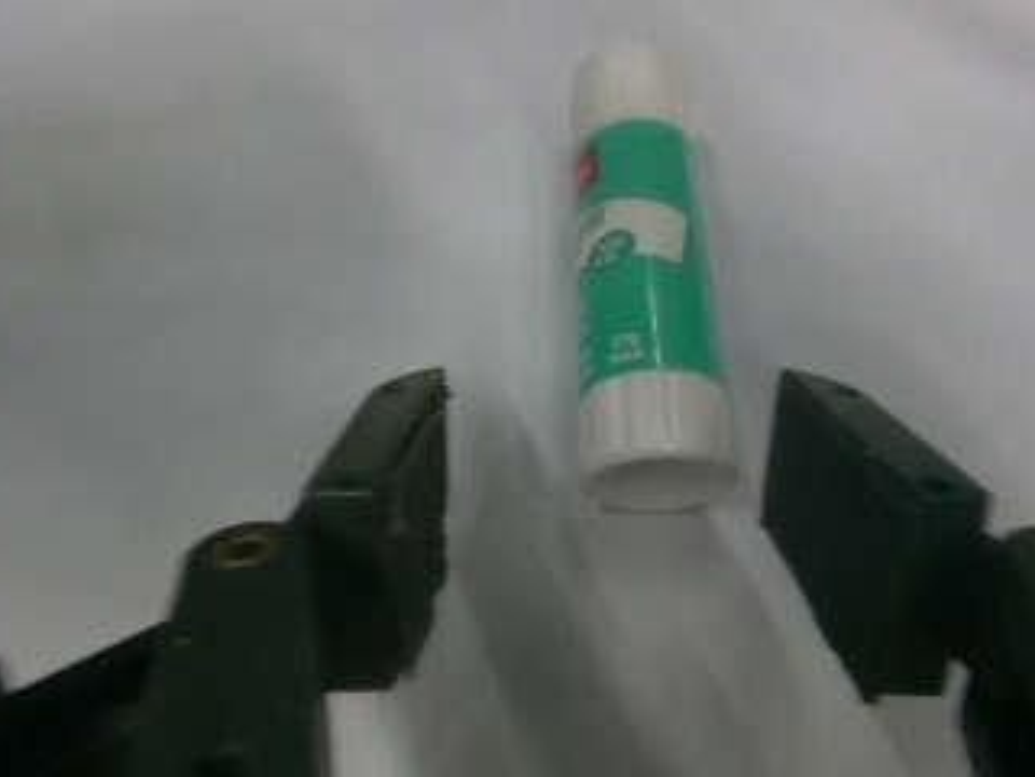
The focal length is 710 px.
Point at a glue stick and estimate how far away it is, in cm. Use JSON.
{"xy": [658, 428], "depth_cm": 10.5}
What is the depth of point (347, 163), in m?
0.173
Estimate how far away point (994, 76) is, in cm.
17.4
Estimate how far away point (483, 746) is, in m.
0.107
